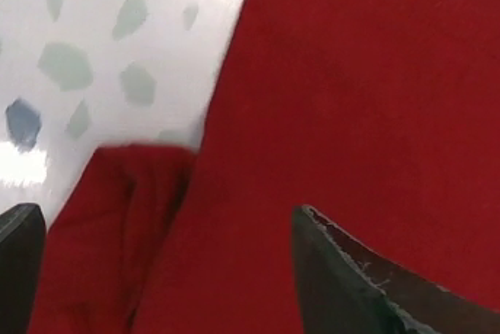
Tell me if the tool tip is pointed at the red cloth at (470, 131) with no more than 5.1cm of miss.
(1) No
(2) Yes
1
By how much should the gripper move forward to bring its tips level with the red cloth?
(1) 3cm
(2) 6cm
2
